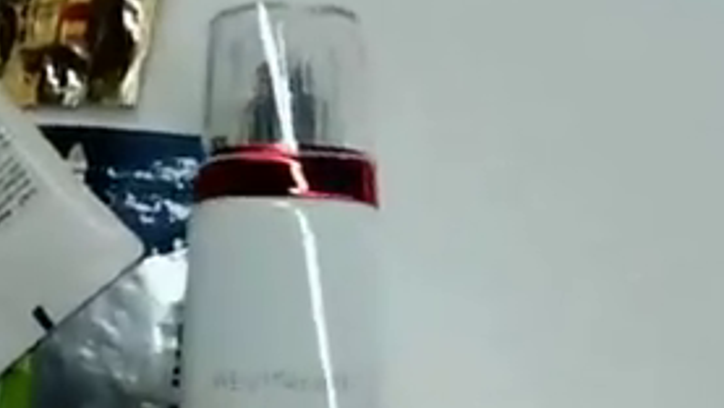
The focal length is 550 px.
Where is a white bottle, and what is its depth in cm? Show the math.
Location: (278, 406)
Edges: (181, 387), (380, 387)
Span in pixels = 380 - 181 = 199 px
Actual span ≈ 3.6 cm
Distance from the camera = focal length * actual span / span in pixels = 550 * 3.6 / 199 = 9.9 cm
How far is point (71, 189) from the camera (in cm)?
13.2
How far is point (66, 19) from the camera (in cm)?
15.4
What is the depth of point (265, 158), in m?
0.103
